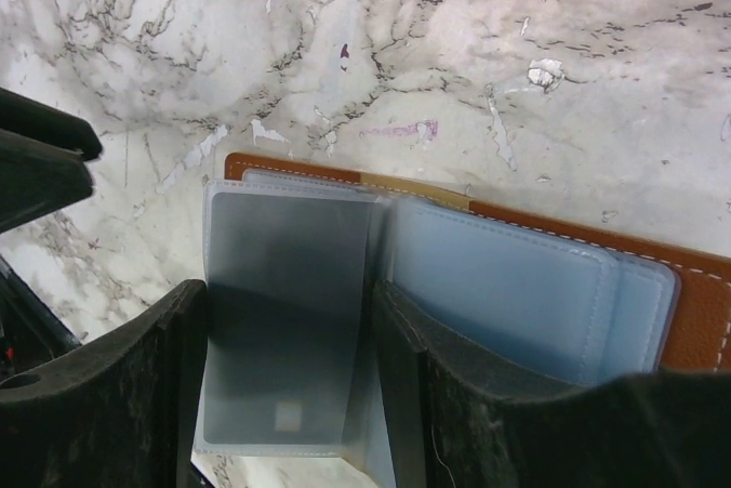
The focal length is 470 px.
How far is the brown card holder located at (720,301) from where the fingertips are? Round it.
11 cm.

